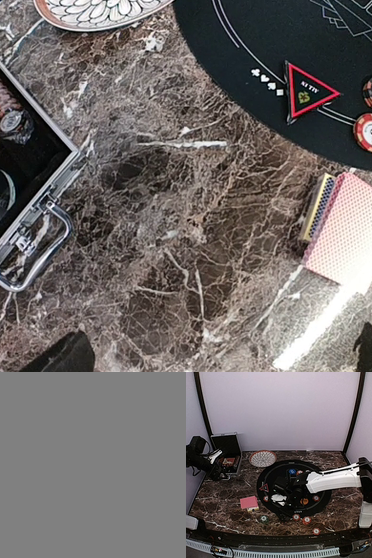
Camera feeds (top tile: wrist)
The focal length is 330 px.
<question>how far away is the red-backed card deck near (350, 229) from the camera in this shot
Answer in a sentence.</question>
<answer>The red-backed card deck near (350, 229) sits about 25.2cm away.</answer>
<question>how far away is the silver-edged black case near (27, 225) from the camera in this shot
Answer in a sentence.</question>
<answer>The silver-edged black case near (27, 225) sits about 29.5cm away.</answer>
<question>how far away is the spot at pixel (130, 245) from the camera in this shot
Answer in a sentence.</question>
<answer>The spot at pixel (130, 245) sits about 29.8cm away.</answer>
